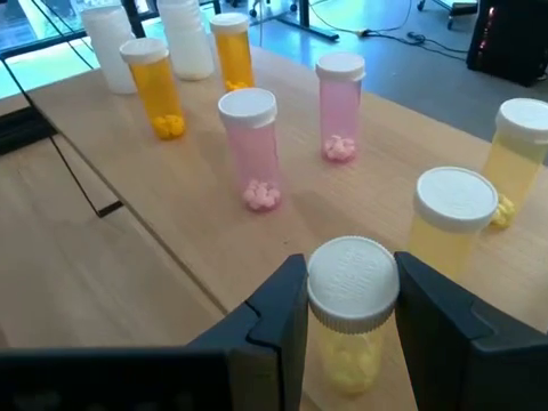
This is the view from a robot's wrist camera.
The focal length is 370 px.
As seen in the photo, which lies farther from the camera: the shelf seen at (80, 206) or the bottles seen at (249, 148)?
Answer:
The shelf
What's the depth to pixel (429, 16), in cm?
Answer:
314.6 cm
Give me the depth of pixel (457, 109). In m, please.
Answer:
2.069 m
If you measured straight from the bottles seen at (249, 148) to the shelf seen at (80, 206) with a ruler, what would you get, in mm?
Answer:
345 mm
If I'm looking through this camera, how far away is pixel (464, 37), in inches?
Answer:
110.0 in
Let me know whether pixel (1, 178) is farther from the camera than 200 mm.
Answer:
Yes
